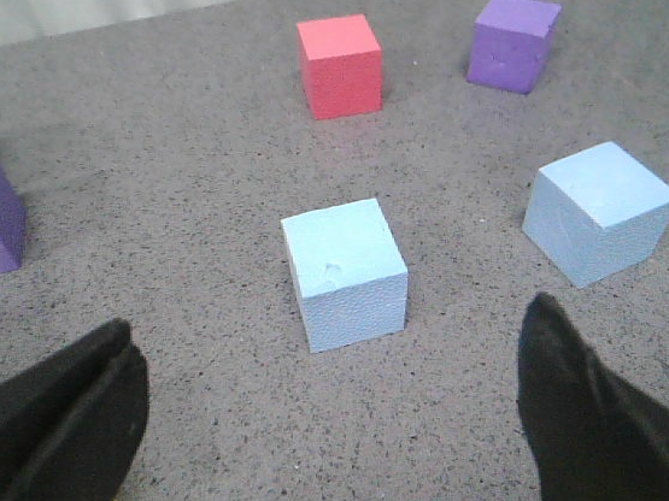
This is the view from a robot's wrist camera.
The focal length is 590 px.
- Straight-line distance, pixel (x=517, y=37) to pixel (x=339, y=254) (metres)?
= 0.278
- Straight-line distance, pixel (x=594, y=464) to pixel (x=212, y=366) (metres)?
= 0.297
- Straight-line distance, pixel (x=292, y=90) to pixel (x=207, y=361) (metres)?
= 0.283
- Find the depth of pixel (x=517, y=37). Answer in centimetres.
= 48.5
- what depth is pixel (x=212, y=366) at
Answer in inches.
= 14.1
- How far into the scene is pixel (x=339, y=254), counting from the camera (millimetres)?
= 332
